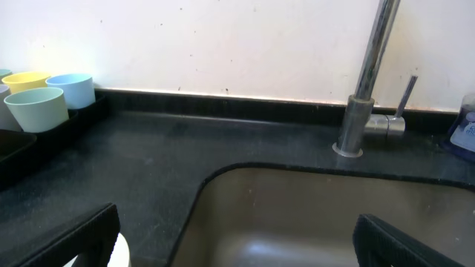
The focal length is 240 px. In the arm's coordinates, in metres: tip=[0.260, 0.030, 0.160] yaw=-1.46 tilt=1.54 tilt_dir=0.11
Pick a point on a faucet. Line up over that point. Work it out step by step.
Faucet: pixel (368, 81)
Going straight down, the gripper lands: below the picture
Gap right in the picture ~ 0.184 m
Gap up in the picture ~ 0.278 m
Picture right, in the arm's axes = (cos(yaw), sin(yaw)) = (cos(-1.46), sin(-1.46)) = (0.111, -0.994)
Picture up, in the arm's axes = (-sin(yaw), cos(yaw)) = (0.994, 0.111)
Move = gap right * picture right + gap up * picture up = 0.184 * (0.111, -0.994) + 0.278 * (0.994, 0.111) = (0.297, -0.152) m
Target = tip + move = (0.260, 0.030) + (0.297, -0.152) = (0.557, -0.122) m
Distance to move = sqrt(0.297**2 + (-0.152)**2) = 0.334 m
Lined up before the move (within 0.02 m)? 0.334 >= 0.02, so no
